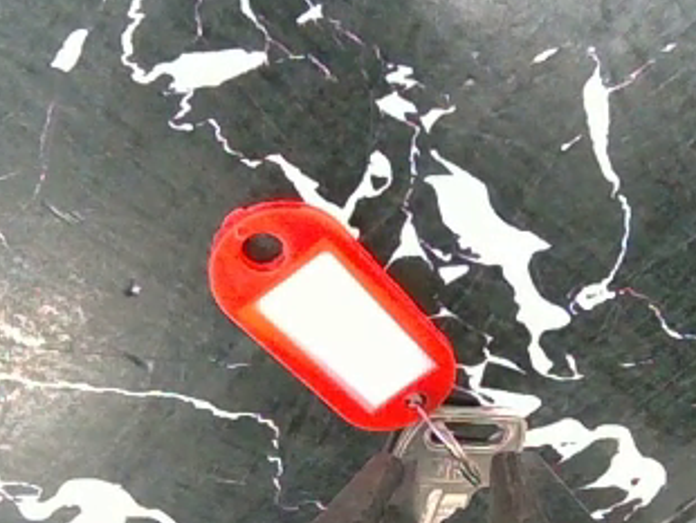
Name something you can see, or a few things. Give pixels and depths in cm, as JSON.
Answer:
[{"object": "red tag", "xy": [331, 317], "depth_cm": 14.0}, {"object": "silver key", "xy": [468, 454], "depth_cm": 16.1}]

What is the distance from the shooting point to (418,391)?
15.1 cm

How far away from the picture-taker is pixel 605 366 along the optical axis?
156 mm

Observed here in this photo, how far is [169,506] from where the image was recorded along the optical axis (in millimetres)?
163

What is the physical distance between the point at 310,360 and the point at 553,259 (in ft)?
0.140

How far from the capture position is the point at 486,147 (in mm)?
129

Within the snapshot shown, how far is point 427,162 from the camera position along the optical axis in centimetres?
13.0

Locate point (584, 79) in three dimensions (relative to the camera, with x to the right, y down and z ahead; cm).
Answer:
(3.4, -2.6, 12.5)

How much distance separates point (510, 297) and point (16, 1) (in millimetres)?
81

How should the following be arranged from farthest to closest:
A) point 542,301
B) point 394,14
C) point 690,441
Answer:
point 690,441 → point 542,301 → point 394,14

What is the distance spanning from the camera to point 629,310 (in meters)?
0.149

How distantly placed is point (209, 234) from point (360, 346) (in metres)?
0.030

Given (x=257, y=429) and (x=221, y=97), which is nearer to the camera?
(x=221, y=97)

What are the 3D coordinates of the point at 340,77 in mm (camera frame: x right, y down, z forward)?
(-1, -24, 122)

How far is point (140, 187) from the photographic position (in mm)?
128

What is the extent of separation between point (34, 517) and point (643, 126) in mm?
123

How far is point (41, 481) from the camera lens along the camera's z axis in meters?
0.156

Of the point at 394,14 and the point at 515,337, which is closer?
the point at 394,14
